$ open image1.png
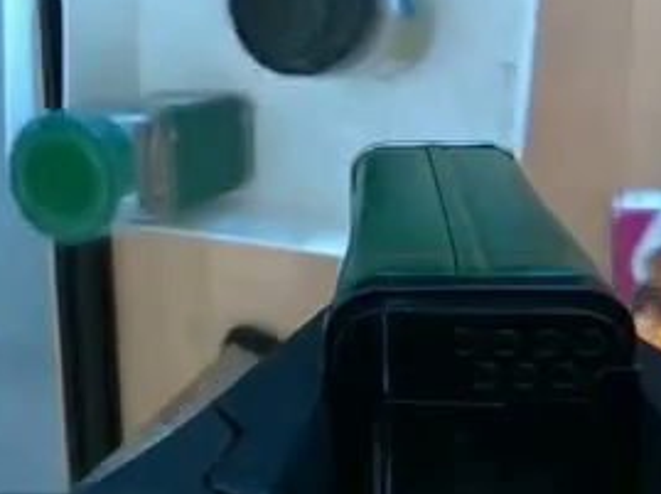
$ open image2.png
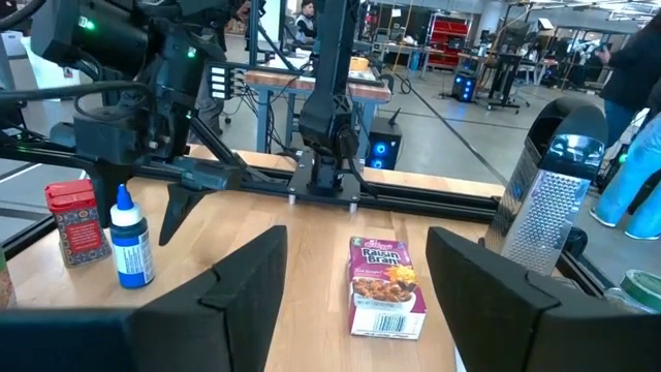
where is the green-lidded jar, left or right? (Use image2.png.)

right

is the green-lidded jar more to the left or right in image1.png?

left

